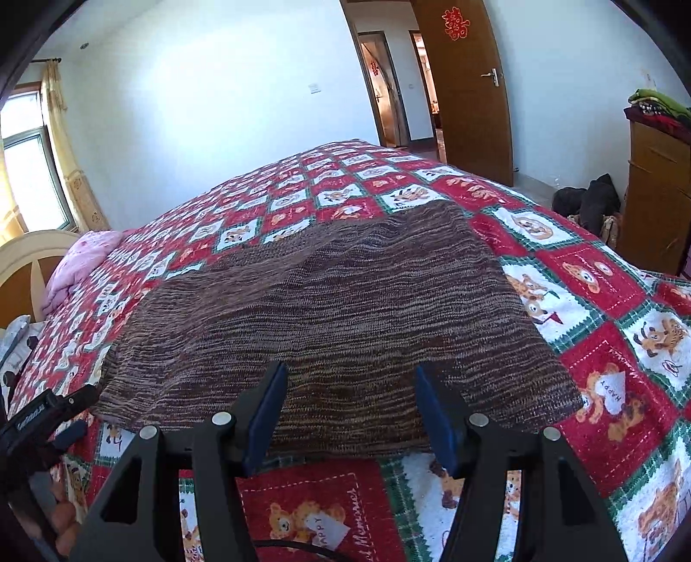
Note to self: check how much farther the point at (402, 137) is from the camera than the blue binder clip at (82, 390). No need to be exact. Can't see any blue binder clip.
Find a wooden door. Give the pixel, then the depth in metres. (467, 86), 1.55 m
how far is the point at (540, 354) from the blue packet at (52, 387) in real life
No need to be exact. Blue packet not found.
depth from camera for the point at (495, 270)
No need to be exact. 0.17 m.
